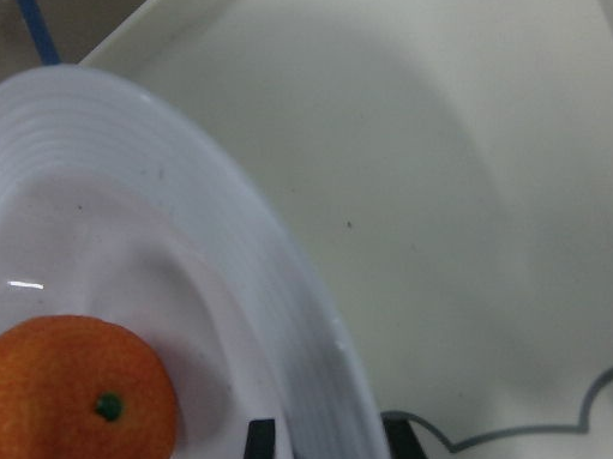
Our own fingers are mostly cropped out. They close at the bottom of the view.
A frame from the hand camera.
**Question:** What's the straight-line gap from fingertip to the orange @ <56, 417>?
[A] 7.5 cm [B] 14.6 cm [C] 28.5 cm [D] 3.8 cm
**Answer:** A

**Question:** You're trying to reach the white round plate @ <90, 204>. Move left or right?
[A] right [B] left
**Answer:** B

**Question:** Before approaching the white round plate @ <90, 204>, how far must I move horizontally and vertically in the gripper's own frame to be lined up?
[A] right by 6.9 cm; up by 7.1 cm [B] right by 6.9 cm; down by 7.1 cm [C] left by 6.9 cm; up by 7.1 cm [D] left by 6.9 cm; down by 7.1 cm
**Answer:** C

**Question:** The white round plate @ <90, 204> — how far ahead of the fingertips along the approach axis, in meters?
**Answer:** 0.010 m.

